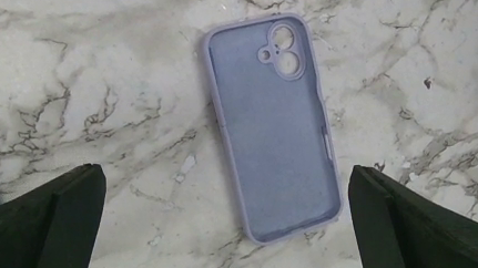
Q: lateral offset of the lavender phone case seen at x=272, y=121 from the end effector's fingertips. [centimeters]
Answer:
right: 2.6
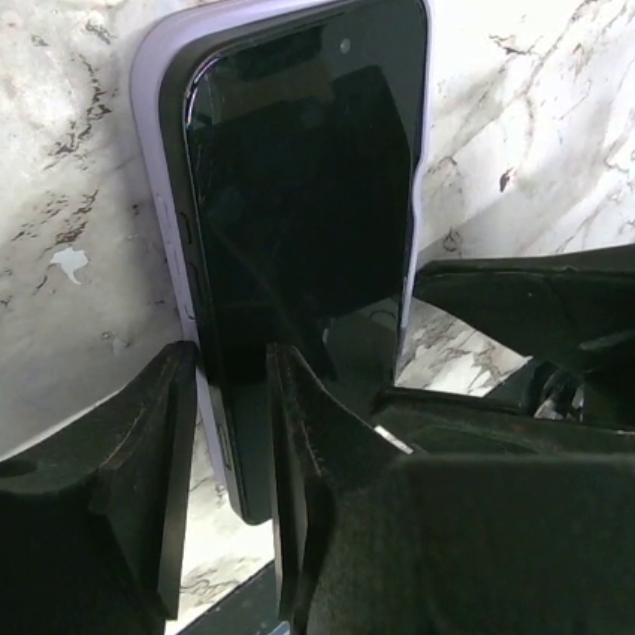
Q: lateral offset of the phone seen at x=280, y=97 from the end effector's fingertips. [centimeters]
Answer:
right: 1.1
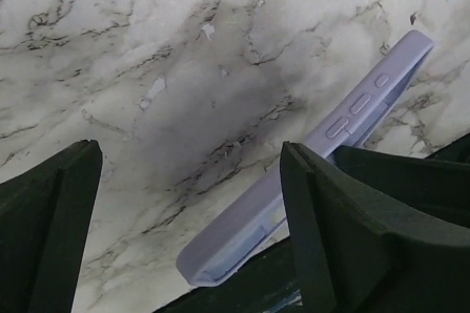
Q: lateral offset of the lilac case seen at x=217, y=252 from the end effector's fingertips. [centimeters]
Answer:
right: 1.0
